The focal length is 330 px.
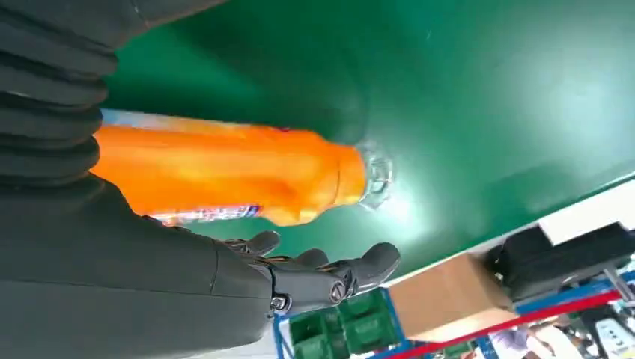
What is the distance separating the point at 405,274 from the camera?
2.178 ft

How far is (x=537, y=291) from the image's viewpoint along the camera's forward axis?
0.67 meters

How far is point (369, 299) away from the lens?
173.7 centimetres

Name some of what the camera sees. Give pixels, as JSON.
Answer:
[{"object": "bottle", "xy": [225, 176]}]

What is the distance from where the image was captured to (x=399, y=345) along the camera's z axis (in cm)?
166.6
